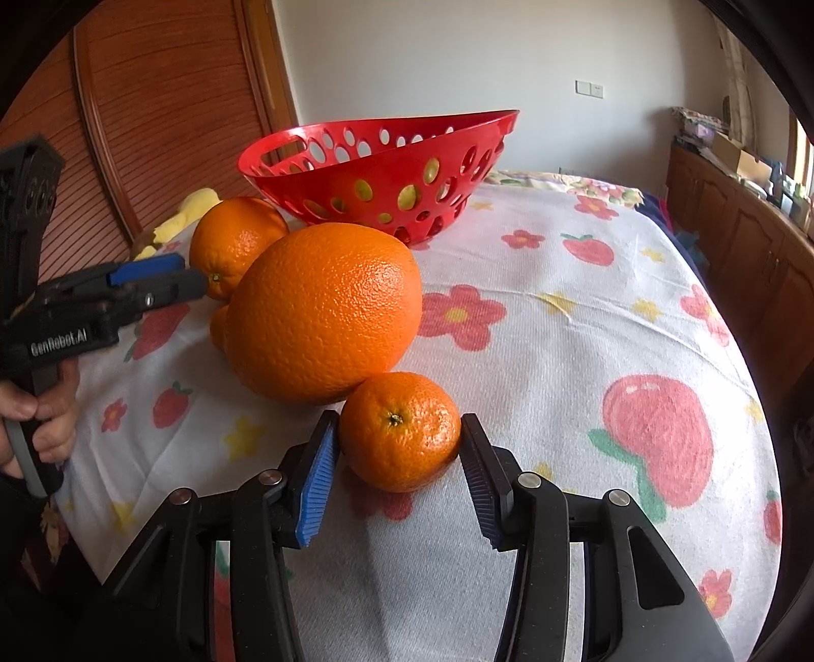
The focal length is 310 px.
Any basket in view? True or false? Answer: true
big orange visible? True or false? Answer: true
